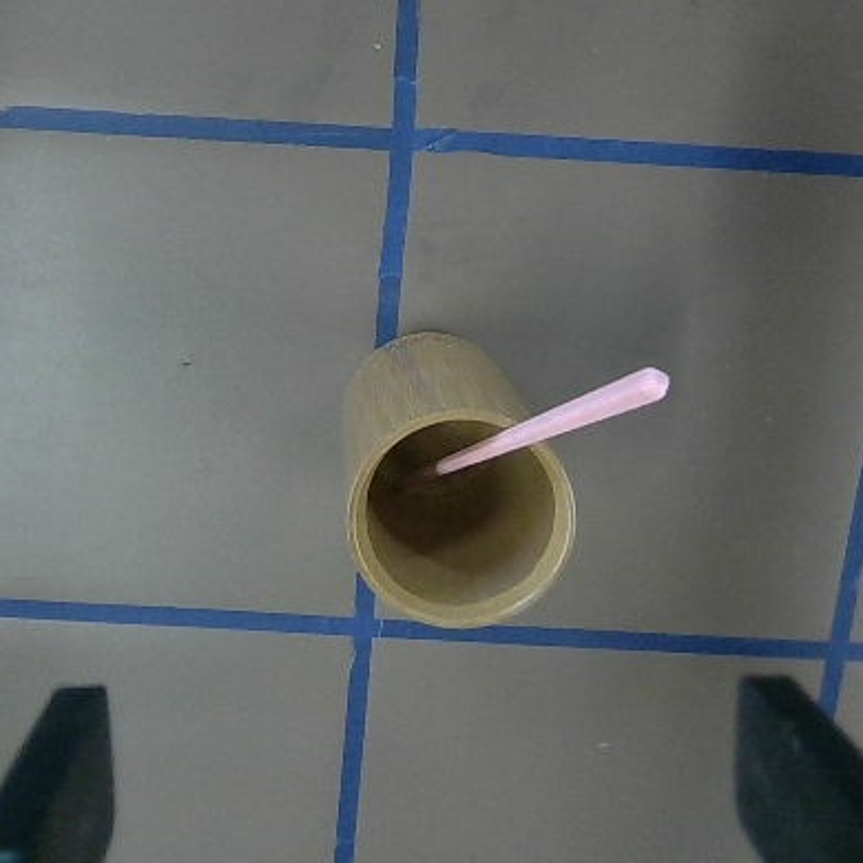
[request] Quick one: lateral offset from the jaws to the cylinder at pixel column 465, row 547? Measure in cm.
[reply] right by 3.9 cm
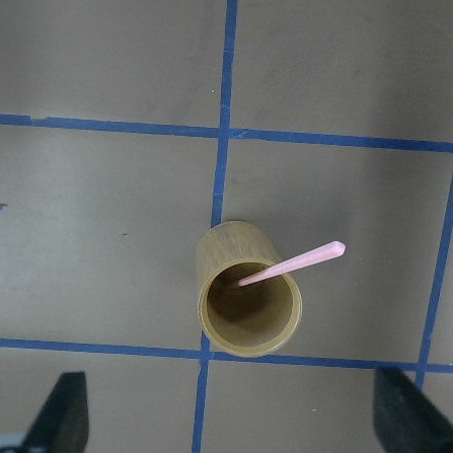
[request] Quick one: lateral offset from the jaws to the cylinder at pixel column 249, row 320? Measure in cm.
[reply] right by 3.9 cm
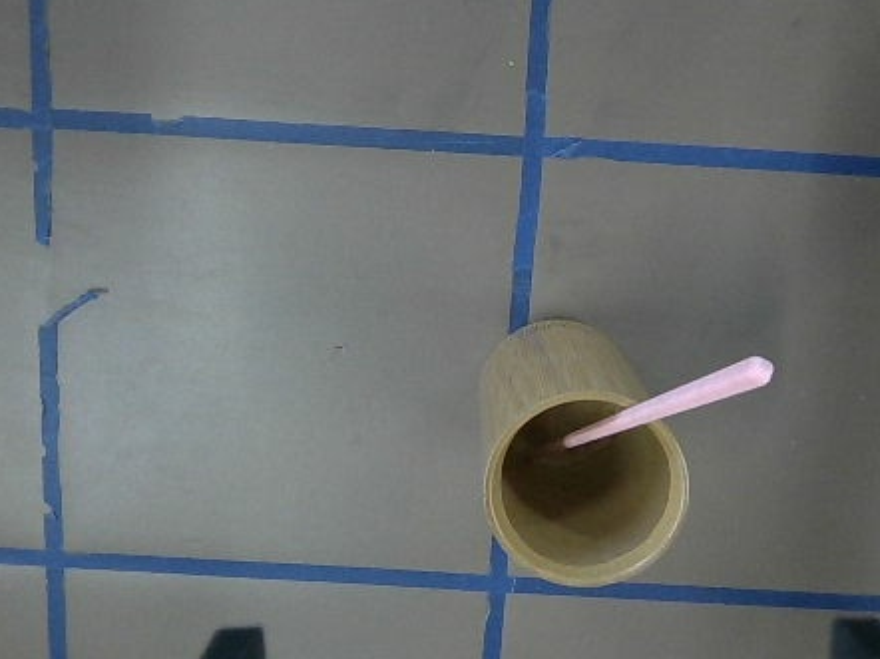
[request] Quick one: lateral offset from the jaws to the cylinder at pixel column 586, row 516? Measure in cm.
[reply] right by 3.9 cm
